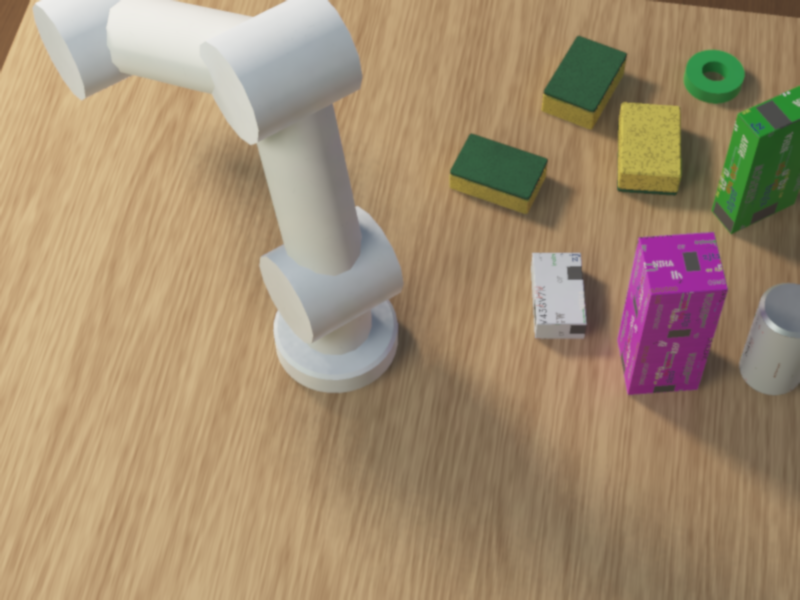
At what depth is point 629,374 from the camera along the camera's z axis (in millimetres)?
1591

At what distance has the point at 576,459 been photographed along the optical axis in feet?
5.15

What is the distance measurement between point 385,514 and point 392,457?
2.55 inches

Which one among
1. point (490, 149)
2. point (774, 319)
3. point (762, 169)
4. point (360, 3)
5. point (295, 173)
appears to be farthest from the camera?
point (360, 3)

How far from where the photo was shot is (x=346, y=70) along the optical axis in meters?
1.34

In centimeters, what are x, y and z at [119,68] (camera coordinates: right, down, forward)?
(-26.5, -21.9, 144.2)

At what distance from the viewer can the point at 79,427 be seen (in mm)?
1595

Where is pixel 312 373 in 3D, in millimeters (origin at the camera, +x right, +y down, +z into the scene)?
(-91, 77, 1590)

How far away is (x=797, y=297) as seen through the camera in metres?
1.53

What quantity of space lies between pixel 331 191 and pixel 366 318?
0.20 m

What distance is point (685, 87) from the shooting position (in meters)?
1.84

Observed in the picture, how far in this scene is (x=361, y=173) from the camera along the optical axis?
177.8 centimetres

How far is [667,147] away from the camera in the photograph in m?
1.75

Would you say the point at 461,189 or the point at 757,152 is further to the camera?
the point at 461,189

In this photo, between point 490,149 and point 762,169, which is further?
point 490,149

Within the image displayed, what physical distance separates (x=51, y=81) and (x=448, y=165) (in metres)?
0.50

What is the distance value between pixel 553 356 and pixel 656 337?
153 mm
